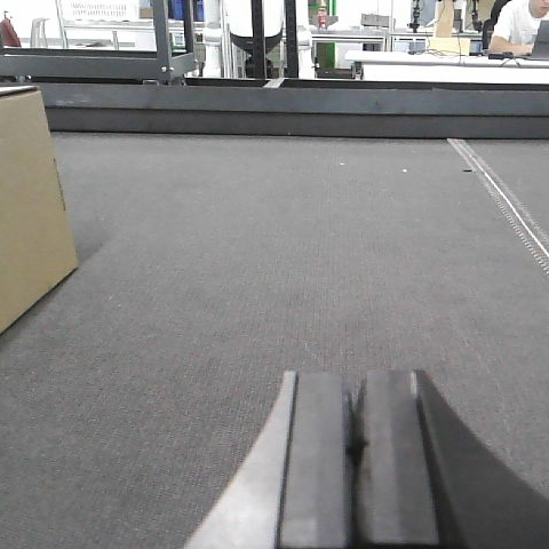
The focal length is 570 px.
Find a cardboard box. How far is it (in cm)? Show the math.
Location: (17, 205)
Edges: (30, 87), (30, 307)
Span in pixels = 307 - 87 = 220 px
True span ≈ 16.4 cm
Depth = focal length × true span / span in pixels = 570 × 16.4 / 220 = 42.5 cm
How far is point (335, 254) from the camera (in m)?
0.537
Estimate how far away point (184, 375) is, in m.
0.356
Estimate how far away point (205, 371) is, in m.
0.362
